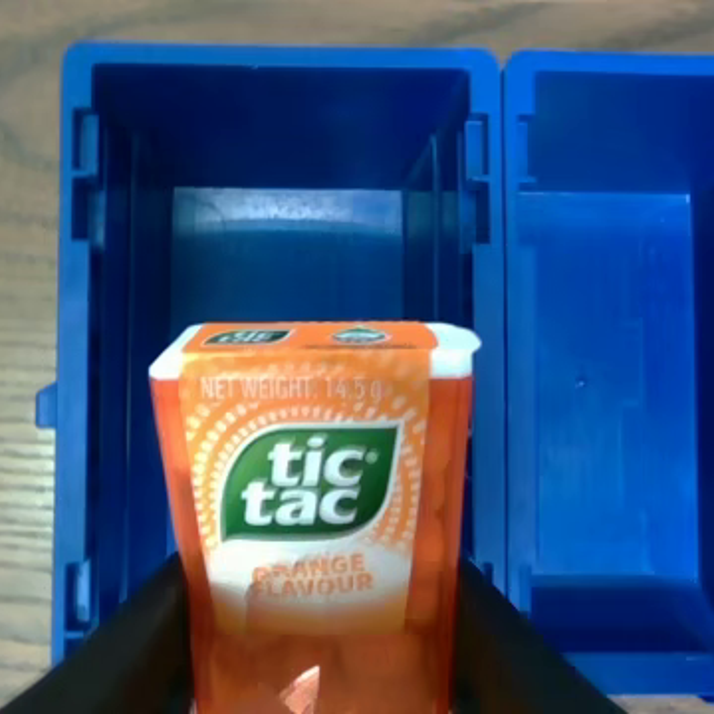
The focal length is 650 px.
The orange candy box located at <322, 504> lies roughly 2.5 centimeters from the fingertips.
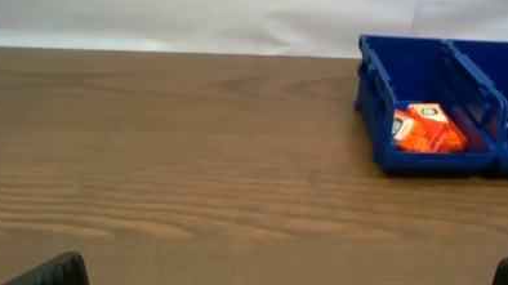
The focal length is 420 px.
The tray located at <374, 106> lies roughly 32.4 centimeters from the fingertips.
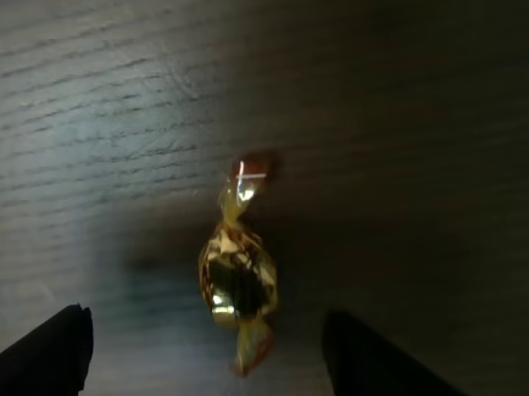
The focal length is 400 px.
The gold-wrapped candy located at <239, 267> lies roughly 1.2 centimeters from the fingertips.
